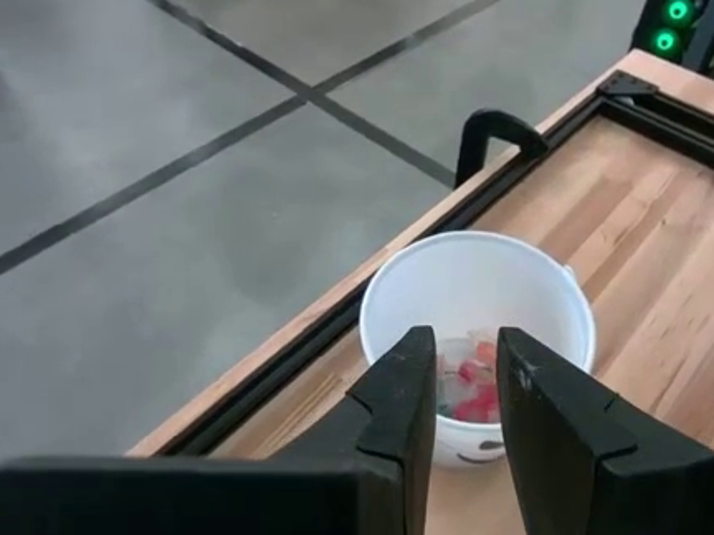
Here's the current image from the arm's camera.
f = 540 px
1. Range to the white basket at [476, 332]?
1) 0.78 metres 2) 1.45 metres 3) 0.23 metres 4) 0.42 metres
4)
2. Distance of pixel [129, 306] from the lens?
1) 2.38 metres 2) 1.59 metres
2)
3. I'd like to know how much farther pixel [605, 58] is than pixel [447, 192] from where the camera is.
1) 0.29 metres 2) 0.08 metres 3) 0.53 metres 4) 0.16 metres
3)
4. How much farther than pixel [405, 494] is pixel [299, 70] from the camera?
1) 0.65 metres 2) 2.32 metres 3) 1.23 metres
2)
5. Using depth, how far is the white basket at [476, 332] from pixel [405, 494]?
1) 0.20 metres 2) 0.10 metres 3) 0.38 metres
3)
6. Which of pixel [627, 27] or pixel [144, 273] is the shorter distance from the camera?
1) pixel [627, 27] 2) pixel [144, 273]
2)
